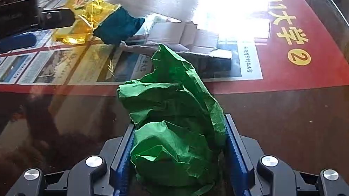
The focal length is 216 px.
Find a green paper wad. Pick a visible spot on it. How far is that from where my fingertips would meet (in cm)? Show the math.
Where the fingertips would meet: at (180, 126), depth ≈ 12.9 cm
Green paper wad: at (173, 130), depth ≈ 10.2 cm
Ahead = object depth − fingertip depth = 10.2 − 12.9 = -2.7 cm
Right of the fingertips ≈ -0.4 cm
Down from the fingertips ≈ -0.6 cm
Distance = √(ahead² + right² + down²) = √((-2.7)² + (-0.4)² + (-0.6)²) = 2.8 cm
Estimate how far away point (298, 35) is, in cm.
21.0
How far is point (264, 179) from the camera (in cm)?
6.7
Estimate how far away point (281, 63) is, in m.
0.186
